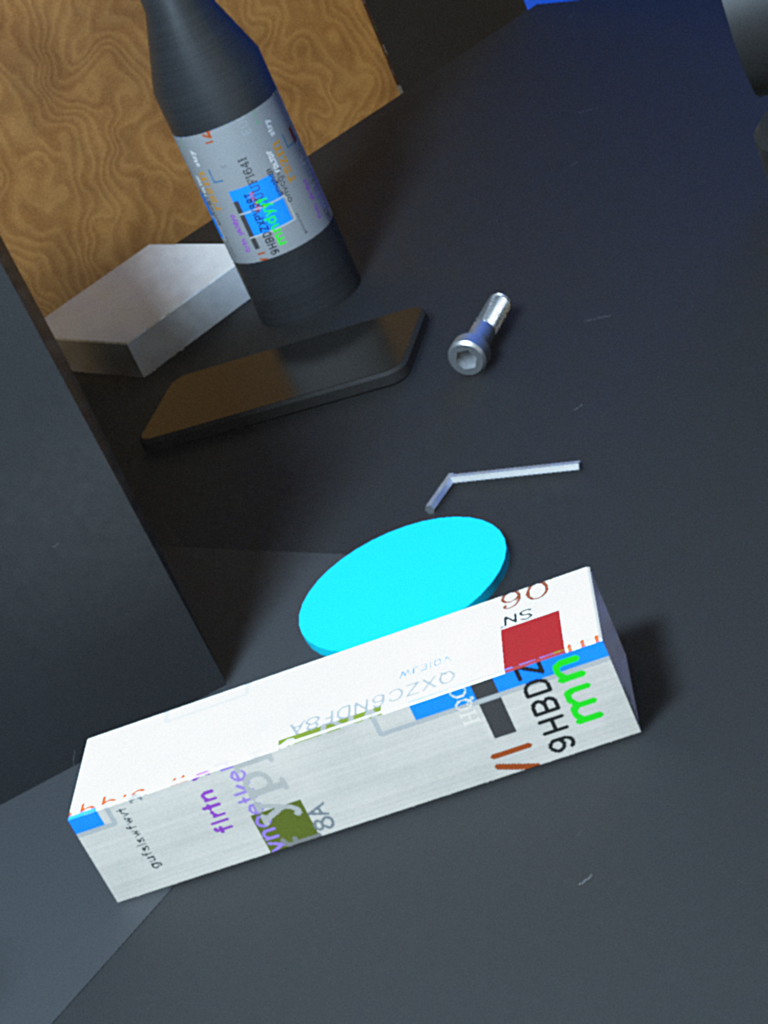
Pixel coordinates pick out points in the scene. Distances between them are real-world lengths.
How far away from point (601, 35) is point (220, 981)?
842 mm

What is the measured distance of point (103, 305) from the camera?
1111 mm

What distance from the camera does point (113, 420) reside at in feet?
3.323

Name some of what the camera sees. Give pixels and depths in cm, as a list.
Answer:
- hex key [498, 476]: 77.9 cm
- bolt [479, 338]: 87.3 cm

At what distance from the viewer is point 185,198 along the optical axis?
1.508m

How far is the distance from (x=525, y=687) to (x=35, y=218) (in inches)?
36.97

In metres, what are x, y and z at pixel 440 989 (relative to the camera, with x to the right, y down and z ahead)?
(0.016, 0.134, 0.535)

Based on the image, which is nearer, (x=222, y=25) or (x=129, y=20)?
(x=222, y=25)

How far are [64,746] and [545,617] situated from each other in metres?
0.212

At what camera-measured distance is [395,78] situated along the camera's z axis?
407.1 cm

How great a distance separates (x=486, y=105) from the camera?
122.7 centimetres

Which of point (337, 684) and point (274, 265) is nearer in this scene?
point (337, 684)

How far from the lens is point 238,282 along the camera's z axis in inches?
42.62

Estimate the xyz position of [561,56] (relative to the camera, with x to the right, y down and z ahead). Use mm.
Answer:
(117, -299, 1253)

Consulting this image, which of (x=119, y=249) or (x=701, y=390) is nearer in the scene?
(x=701, y=390)

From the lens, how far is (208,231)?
123.3 cm

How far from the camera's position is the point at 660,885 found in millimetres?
536

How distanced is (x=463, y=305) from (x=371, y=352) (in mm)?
59
